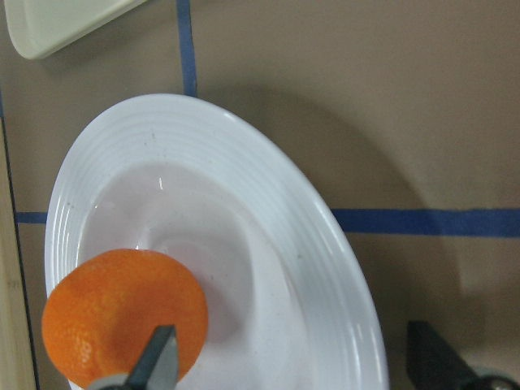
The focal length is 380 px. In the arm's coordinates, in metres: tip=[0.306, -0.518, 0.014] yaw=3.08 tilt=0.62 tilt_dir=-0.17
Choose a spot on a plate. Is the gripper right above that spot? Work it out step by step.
Plate: at (168, 175)
Spot straight below the gripper: (292, 329)
Gap right in the picture: about -0.060 m
Gap up in the picture: about 0.066 m
Picture right, in the arm's axes = (cos(yaw), sin(yaw)) = (cos(3.08), sin(3.08)) = (-0.998, 0.062)
Picture up, in the arm's axes = (-sin(yaw), cos(yaw)) = (-0.062, -0.998)
Move = gap right * picture right + gap up * picture up = -0.060 * (-0.998, 0.062) + 0.066 * (-0.062, -0.998) = (0.056, -0.070) m
Target = tip + move = (0.306, -0.518) + (0.056, -0.070) = (0.362, -0.588) m
Distance to move = sqrt(0.056^2 + (-0.070)^2) = 0.090 m
Lined up (within 0.02 m)? 0.090 >= 0.02, so no
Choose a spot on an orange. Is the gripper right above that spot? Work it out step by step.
Orange: at (103, 312)
Spot straight below the gripper: (292, 329)
Gap right in the picture: about -0.063 m
Gap up in the picture: about 0.009 m
Picture right, in the arm's axes = (cos(yaw), sin(yaw)) = (cos(3.08), sin(3.08)) = (-0.998, 0.062)
Picture up, in the arm's axes = (-sin(yaw), cos(yaw)) = (-0.062, -0.998)
Move = gap right * picture right + gap up * picture up = -0.063 * (-0.998, 0.062) + 0.009 * (-0.062, -0.998) = (0.062, -0.013) m
Target = tip + move = (0.306, -0.518) + (0.062, -0.013) = (0.368, -0.531) m
Distance to move = sqrt(0.062^2 + (-0.013)^2) = 0.063 m
Lined up (within 0.02 m)? 0.063 >= 0.02, so no
